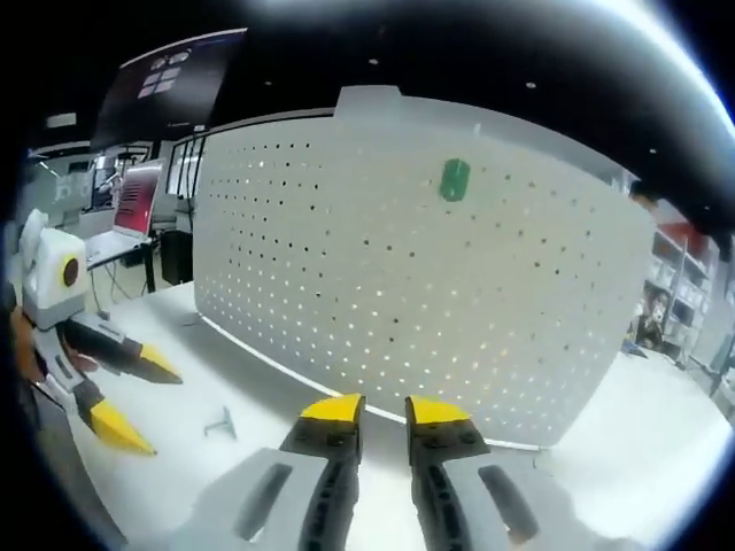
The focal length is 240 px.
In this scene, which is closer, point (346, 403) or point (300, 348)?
point (346, 403)

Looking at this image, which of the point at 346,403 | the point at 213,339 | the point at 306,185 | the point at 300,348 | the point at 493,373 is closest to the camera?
the point at 346,403

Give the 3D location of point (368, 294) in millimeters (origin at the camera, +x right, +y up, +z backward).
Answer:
(-14, -15, -275)

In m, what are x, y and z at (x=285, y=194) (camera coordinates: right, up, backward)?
(-0.122, 0.111, -0.281)

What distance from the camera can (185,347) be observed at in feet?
1.035

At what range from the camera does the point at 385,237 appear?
25.4 centimetres

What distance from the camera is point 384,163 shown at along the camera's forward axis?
23.6 cm

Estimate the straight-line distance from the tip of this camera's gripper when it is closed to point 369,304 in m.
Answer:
0.154

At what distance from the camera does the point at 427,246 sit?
242 mm

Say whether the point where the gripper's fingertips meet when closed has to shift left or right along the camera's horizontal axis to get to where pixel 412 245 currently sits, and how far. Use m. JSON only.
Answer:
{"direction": "right", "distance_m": 0.022}

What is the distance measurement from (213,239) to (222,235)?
31mm

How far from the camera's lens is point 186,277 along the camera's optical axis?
6.464ft

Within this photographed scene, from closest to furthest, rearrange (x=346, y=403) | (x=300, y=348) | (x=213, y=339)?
(x=346, y=403)
(x=300, y=348)
(x=213, y=339)

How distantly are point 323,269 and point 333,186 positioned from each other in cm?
9.9

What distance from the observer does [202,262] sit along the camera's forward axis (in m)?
0.370

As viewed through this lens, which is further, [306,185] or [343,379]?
[343,379]

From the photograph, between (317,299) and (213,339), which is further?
(213,339)

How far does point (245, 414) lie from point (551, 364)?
0.387 meters

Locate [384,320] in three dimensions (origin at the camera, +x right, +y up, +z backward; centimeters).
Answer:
(0.4, -4.6, -27.5)

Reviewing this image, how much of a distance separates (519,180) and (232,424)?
42.8 cm

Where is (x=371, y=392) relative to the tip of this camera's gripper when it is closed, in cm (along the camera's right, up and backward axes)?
(-2.4, -9.6, -17.8)

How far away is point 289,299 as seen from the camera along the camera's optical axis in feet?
1.026

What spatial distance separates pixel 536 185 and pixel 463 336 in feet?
0.590

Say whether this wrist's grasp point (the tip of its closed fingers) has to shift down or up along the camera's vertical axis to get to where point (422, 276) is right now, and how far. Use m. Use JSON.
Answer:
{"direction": "up", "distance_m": 0.060}

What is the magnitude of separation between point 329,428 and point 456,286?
20.1cm

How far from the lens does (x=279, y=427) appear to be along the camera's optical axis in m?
0.246

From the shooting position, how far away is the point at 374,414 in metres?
0.308
